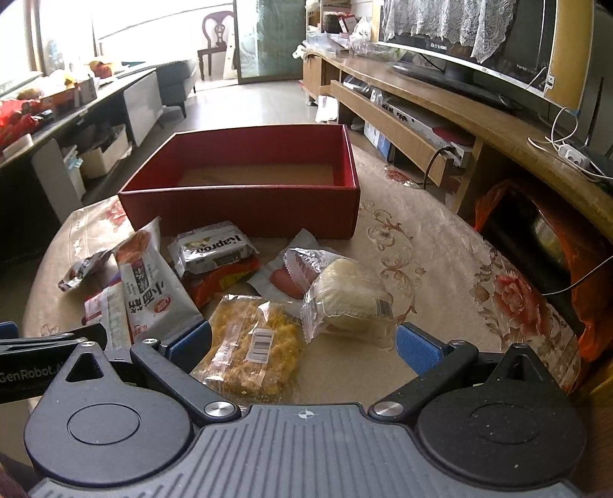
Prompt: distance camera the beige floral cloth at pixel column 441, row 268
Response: 28.7 centimeters

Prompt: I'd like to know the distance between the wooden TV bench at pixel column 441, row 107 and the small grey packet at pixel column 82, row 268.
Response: 56.5 centimeters

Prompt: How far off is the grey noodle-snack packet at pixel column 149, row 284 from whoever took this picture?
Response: 22.9 centimeters

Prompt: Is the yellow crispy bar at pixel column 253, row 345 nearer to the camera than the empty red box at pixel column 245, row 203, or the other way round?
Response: the yellow crispy bar

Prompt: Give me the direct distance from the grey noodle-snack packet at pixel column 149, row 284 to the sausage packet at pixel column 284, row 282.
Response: 12.5 centimeters

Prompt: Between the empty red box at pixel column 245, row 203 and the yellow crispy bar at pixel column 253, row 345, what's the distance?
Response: 14.7 centimeters

